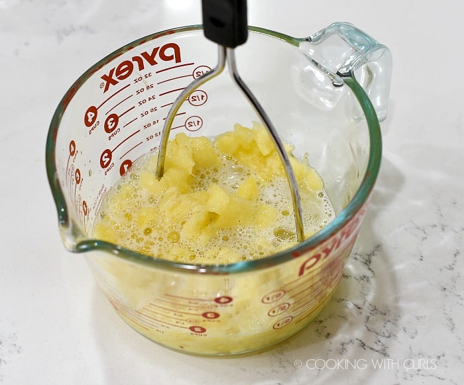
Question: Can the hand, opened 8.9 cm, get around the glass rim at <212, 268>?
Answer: No.

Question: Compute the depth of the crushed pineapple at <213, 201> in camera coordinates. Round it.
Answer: 47 cm.

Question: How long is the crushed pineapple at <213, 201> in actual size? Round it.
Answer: 12 cm.

